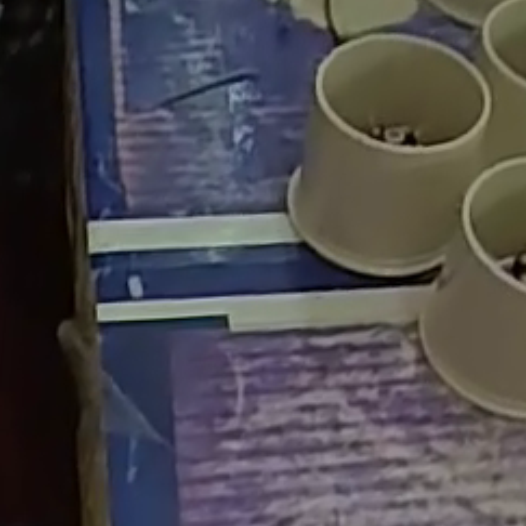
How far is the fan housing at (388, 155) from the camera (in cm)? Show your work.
Edges: (420, 36), (363, 274)
Actual size ≈ 7.3 cm
Apparent size = √((420 − 363)² + (274 − 36)²) = 245 px
Focal length ≈ 1300 px
Distance from the camera = focal length × actual size / apparent size = 1300 × 7.3 / 245 = 38.7 cm
